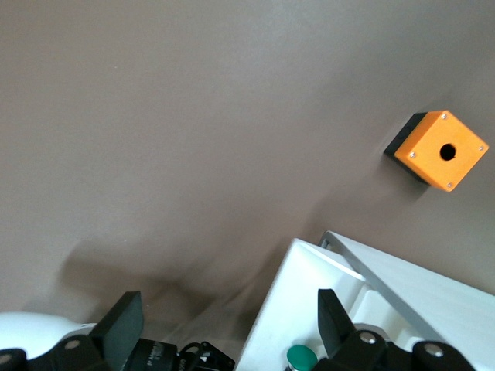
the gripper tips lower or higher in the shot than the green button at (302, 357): higher
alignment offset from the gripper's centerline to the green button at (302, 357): right 0.080 meters, then down 0.181 meters
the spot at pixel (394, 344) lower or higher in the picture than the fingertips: lower
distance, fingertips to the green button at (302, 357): 0.276 meters
